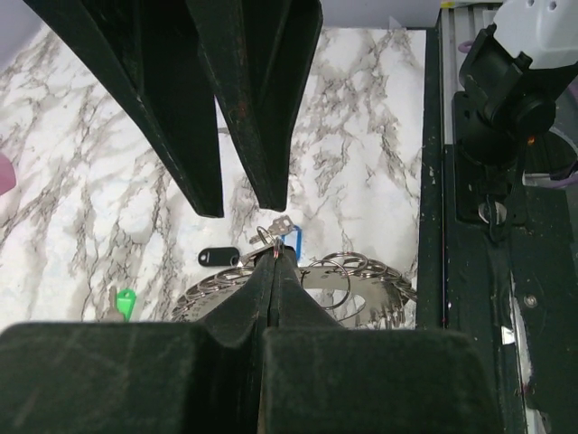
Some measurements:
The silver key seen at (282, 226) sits 0.254 m from the gripper's fingertips.
